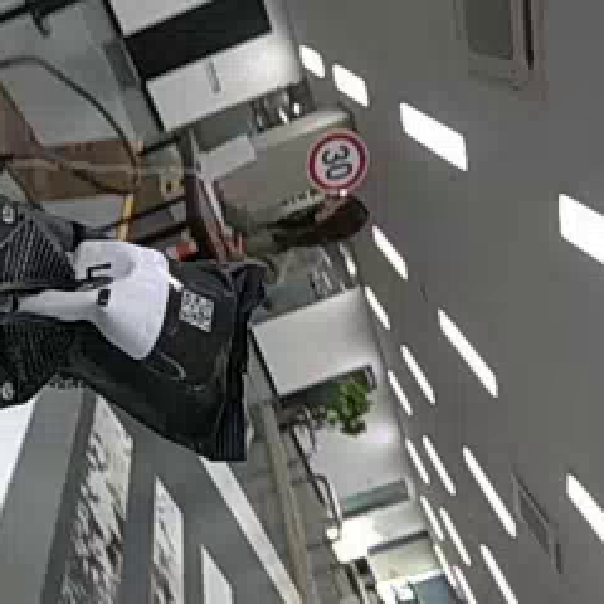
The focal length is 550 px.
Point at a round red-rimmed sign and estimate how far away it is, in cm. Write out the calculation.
Location: (338, 159)
Endpoints: (308, 162), (368, 162)
Size in the image = 368 - 308 = 60 px
True size ≈ 43.4 cm
Depth = focal length · true size / size in the image = 550 · 43.4 / 60 = 397.8 cm
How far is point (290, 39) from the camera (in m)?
7.756
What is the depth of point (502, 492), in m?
5.837
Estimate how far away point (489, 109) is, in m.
3.446
